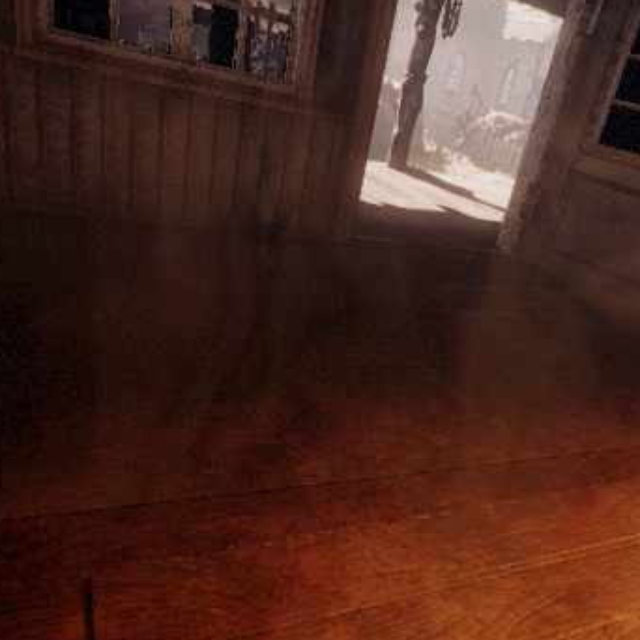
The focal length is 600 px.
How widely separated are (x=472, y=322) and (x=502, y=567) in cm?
196

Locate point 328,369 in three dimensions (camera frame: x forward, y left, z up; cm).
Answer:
(258, -5, -22)

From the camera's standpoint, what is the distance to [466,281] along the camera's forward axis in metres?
4.20

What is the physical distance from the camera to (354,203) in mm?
4384

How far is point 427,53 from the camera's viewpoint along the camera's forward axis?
7.89 metres

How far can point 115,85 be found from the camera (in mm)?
3698

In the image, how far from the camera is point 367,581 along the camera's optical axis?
4.88ft

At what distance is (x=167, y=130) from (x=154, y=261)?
0.92m

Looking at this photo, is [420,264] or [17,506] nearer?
[17,506]

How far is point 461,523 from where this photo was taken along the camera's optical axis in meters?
1.74

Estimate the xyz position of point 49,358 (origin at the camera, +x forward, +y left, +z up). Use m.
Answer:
(2.31, 0.95, -0.15)

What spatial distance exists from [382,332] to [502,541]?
1.48 meters

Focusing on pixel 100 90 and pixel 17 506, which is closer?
pixel 17 506

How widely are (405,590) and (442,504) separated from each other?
41cm

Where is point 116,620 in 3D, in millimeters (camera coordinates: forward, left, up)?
(1312, 433, -657)

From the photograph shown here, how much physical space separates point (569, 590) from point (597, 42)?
418 centimetres

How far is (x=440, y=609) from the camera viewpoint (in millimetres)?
1437

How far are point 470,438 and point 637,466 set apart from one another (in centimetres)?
71

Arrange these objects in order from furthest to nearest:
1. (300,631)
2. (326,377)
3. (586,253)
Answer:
1. (586,253)
2. (326,377)
3. (300,631)

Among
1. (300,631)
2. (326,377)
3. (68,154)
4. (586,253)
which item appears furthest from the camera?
(586,253)

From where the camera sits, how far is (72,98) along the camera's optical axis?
12.0ft

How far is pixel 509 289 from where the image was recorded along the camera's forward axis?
4.23 metres
